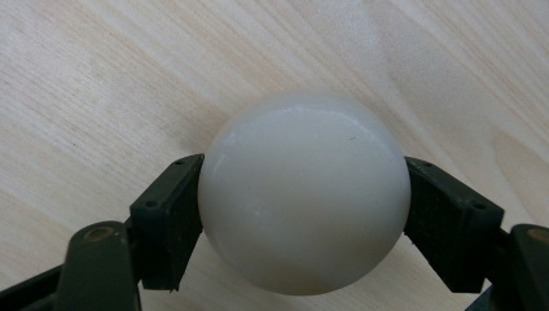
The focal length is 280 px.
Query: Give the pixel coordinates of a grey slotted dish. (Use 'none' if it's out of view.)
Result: none
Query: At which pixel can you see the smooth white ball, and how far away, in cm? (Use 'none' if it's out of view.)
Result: (303, 195), 7.8 cm
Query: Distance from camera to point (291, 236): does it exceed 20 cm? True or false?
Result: false
